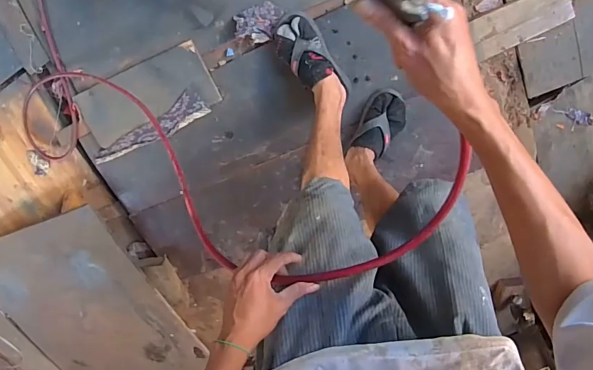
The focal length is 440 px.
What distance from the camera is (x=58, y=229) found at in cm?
124.3

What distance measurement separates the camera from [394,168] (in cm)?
121.4

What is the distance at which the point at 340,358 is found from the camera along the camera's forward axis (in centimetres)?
48.5

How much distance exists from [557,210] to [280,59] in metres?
0.81

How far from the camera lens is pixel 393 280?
63.0 cm

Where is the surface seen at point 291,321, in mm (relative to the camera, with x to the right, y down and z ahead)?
(-4, 181, 558)

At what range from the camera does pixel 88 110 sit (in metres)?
1.11

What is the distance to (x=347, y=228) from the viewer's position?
66.8cm

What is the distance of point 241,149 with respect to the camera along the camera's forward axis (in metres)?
1.19

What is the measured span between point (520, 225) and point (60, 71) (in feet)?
3.87

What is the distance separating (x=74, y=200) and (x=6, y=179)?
0.28 m

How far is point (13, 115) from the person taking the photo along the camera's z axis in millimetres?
1152

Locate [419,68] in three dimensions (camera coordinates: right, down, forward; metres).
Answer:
(0.101, -0.091, 0.335)

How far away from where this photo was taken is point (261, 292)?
53.2 cm

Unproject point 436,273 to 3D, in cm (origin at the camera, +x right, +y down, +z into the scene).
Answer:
(19.5, 13.0, 58.5)
